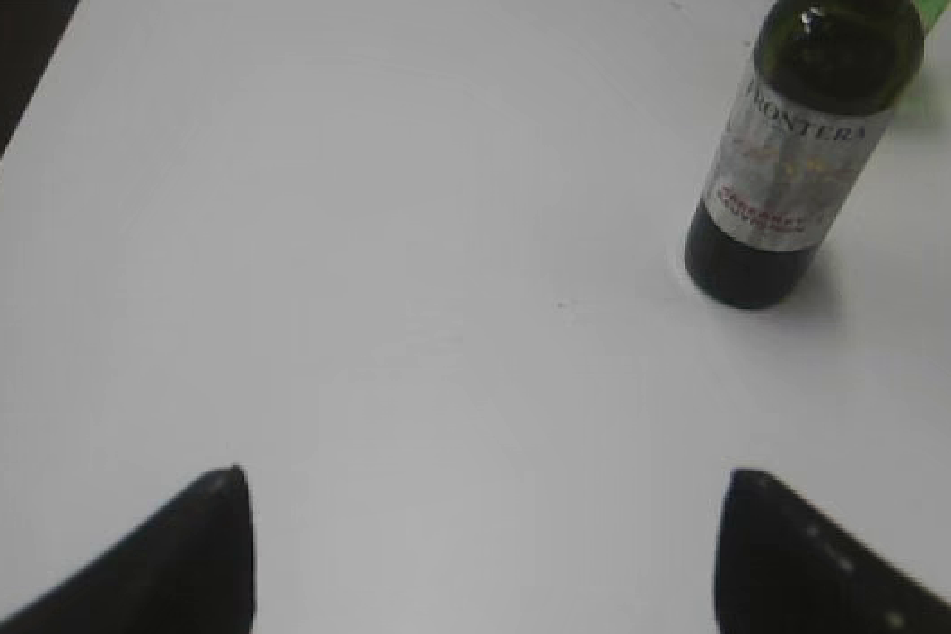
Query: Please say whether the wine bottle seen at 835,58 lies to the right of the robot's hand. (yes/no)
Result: Yes.
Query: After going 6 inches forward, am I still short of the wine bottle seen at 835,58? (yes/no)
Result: Yes.
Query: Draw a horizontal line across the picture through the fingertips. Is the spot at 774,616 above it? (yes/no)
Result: No.
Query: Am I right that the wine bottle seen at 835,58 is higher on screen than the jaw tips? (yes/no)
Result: Yes.
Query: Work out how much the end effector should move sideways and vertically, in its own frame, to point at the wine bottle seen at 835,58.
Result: Right: 5.1 inches, up: 1.6 inches.
